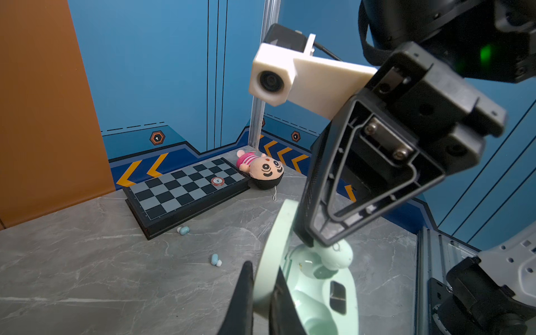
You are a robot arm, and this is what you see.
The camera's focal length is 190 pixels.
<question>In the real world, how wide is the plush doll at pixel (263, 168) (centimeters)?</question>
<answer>9.4 cm</answer>
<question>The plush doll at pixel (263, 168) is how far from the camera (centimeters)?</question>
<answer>59.7 cm</answer>
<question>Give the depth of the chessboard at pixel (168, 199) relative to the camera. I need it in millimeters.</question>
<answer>478 mm</answer>
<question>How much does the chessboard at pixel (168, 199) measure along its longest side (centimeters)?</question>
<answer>31.7 cm</answer>
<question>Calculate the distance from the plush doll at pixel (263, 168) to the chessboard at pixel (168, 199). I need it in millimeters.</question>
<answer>279 mm</answer>
